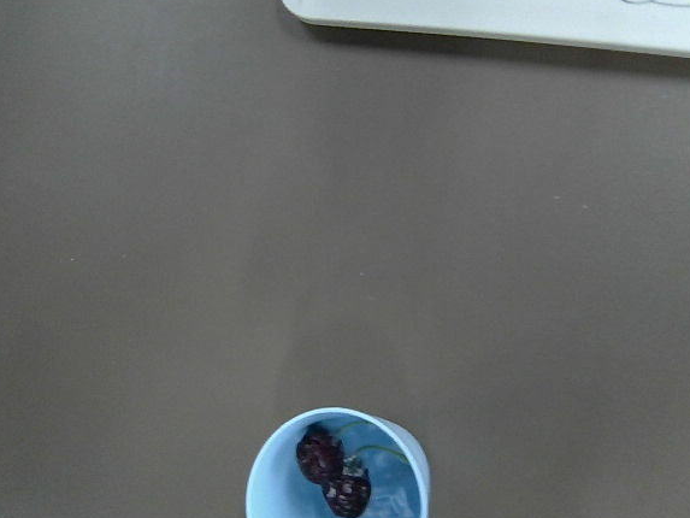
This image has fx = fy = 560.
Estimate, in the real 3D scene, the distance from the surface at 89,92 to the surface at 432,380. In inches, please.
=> 13.0 inches or so.
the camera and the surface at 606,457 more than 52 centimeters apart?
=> no
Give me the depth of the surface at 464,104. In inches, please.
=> The surface at 464,104 sits about 13.2 inches away.
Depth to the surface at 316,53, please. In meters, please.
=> Looks like 0.374 meters.
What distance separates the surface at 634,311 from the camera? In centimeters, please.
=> Around 28.4 centimeters.
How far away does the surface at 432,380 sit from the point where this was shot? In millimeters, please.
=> Its depth is about 306 millimeters.
